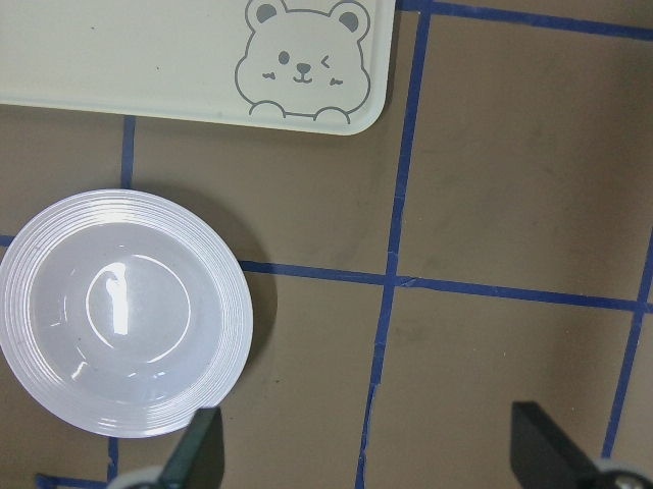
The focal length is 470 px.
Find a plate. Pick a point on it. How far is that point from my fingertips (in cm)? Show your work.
Where the fingertips would meet: pixel (363, 415), depth ≈ 16.0 cm
Plate: pixel (126, 305), depth ≈ 43.3 cm
Forward = object depth − fingertip depth = 43.3 − 16.0 = 27.3 cm
Right of the fingertips ≈ -19.7 cm
Down from the fingertips ≈ -0.2 cm
Total distance = √(forward² + right² + down²) = √(27.3² + (-19.7)² + (-0.2)²) = 33.7 cm
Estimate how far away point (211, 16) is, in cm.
39.7
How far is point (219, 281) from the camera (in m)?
0.410
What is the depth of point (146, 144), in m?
0.416
